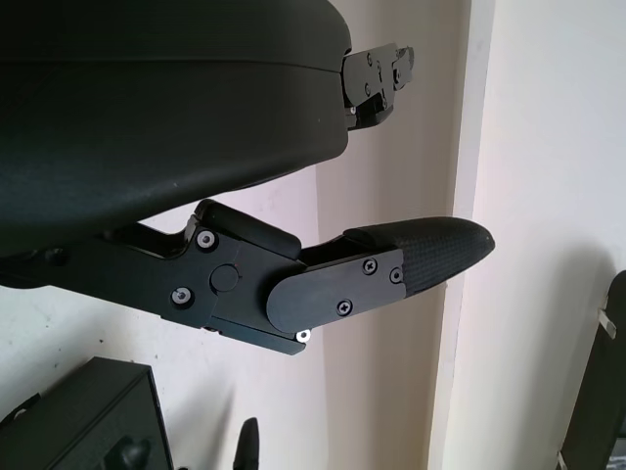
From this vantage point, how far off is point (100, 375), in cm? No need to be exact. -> It's roughly 15 cm from the lens.
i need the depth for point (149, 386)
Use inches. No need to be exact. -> I'd say 6 in.
